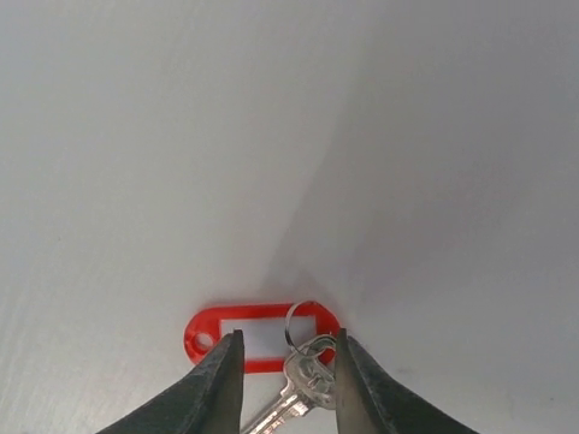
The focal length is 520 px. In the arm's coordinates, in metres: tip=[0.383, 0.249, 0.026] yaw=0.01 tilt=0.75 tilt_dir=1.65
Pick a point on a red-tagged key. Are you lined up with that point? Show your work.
Red-tagged key: at (258, 319)
Spot straight below the gripper: (291, 331)
Gap right in the image: about -0.010 m
Gap up in the image: about 0.004 m
Image right, in the arm's axes = (cos(yaw), sin(yaw)) = (cos(0.01), sin(0.01)) = (1.000, 0.010)
Image up, in the arm's axes = (-sin(yaw), cos(yaw)) = (-0.010, 1.000)
Move = gap right * image right + gap up * image up = -0.010 * (1.000, 0.010) + 0.004 * (-0.010, 1.000) = (-0.010, 0.004) m
New position = tip + move = (0.383, 0.249) + (-0.010, 0.004) = (0.373, 0.253) m
Distance to move = sqrt((-0.010)^2 + 0.004^2) = 0.011 m
Lined up (within 0.02 m)? 0.011 < 0.02, so yes
